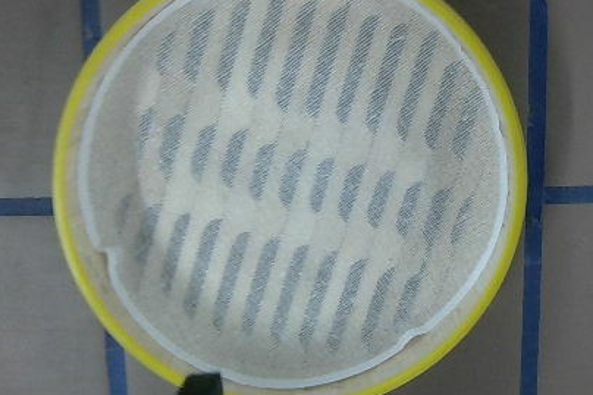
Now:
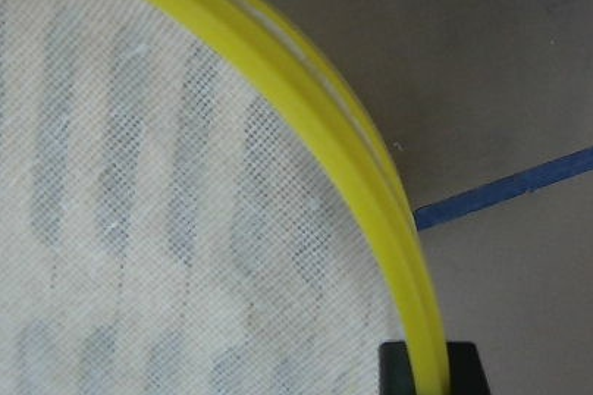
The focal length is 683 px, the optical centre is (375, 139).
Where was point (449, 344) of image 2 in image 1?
on the gripper
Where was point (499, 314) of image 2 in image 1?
out of view
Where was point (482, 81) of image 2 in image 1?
out of view
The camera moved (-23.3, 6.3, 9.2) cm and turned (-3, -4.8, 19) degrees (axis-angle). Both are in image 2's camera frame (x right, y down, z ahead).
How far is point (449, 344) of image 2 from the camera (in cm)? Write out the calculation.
In image 1: it moves with the camera, so can't triangulate
Depth by eye ≈ 15.7 cm
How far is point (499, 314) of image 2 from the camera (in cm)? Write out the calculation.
In image 1: out of view, so can't triangulate
Depth by eye ≈ 31.6 cm
